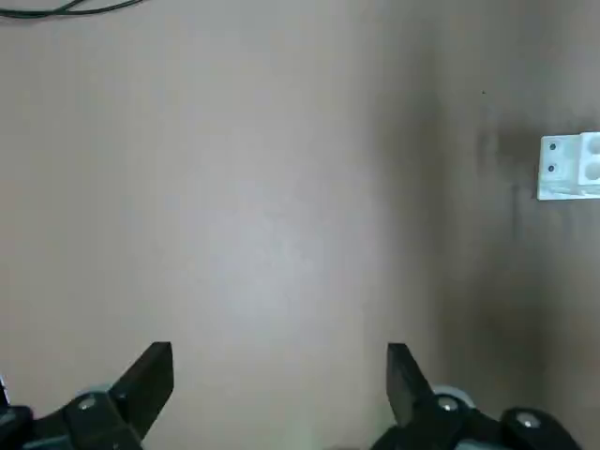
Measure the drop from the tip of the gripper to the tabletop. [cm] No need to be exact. I'd estimate 46 cm.
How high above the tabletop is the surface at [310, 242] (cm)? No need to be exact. It's 0 cm up.
